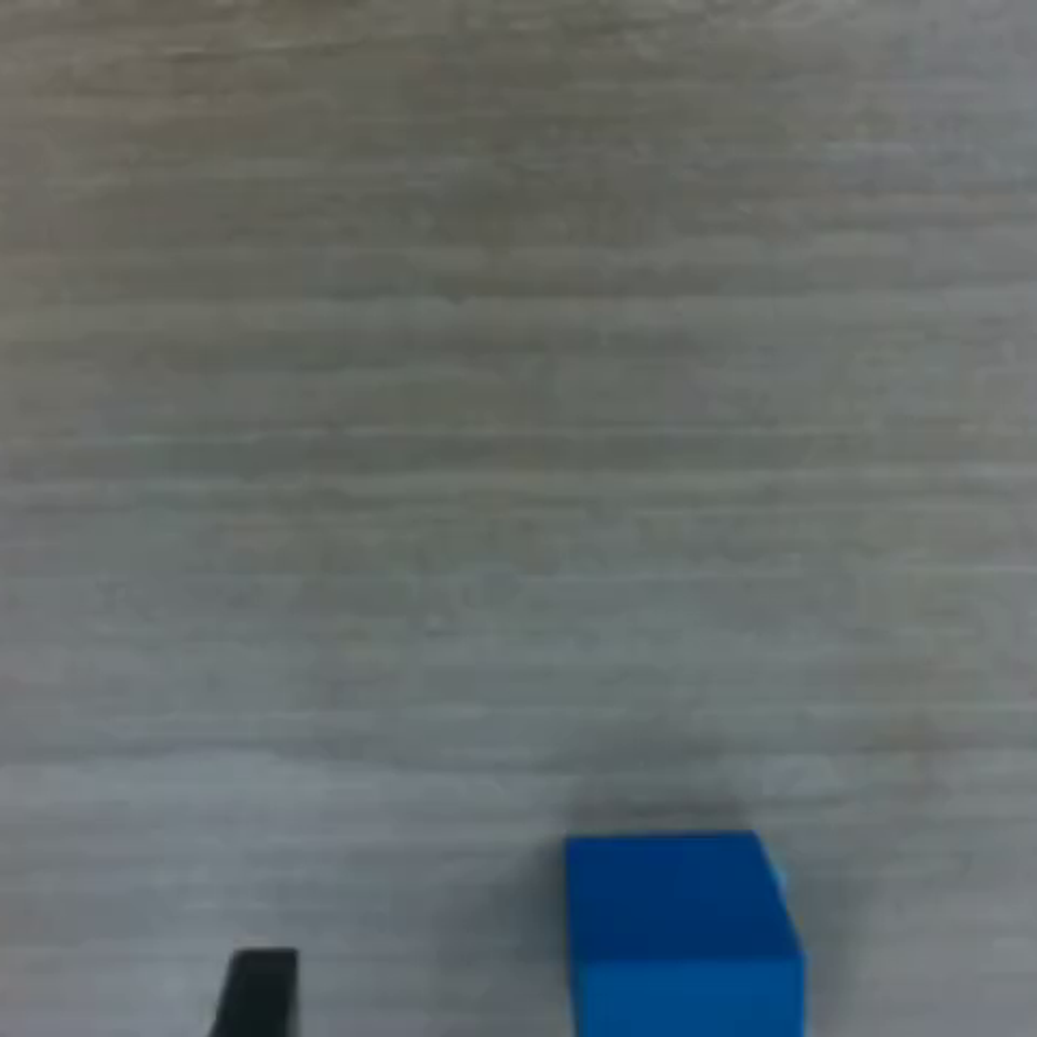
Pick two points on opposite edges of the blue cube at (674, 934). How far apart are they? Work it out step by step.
Actual span ≈ 2.6 cm
Edges: (569, 934), (793, 934)
Span in pixels = 793 - 569 = 224 px
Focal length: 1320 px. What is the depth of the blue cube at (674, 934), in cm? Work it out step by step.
Depth = focal length · actual span / span in pixels = 1320 · 2.6 / 224 = 15.3 cm
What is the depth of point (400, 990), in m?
0.186
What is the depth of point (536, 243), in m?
0.149
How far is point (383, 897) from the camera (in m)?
0.180
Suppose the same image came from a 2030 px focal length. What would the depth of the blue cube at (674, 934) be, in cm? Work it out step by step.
Depth = focal length · actual span / span in pixels = 2030 · 2.6 / 224 = 23.6 cm
